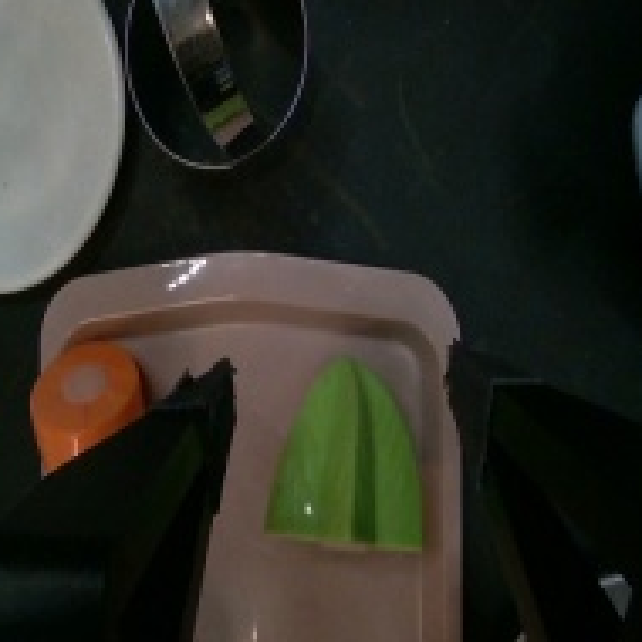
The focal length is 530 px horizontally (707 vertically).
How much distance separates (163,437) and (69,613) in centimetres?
3.5

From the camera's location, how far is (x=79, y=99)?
206 millimetres

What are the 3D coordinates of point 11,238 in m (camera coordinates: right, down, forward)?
(-0.123, -0.025, 0.208)

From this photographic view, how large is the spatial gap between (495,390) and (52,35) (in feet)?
0.641

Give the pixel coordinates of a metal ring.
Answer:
(214, 21)

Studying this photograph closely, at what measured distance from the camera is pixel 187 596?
0.354 feet

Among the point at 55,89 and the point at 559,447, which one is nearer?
the point at 559,447

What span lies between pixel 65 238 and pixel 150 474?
0.468ft

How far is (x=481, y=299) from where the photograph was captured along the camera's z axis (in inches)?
7.80

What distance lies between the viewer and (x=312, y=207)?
8.03 inches

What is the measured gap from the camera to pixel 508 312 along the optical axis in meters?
0.198

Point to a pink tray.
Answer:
[255, 309]

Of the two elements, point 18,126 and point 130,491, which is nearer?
point 130,491

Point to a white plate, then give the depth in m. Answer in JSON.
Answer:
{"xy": [1, 123], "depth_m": 0.209}

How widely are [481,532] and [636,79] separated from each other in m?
0.138

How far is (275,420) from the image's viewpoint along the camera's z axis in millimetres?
205

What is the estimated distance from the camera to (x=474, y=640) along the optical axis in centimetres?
20.2

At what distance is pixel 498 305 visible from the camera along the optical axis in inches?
7.79

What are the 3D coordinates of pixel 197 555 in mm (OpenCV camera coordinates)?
(-27, 38, 114)

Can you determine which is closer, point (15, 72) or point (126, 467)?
point (126, 467)
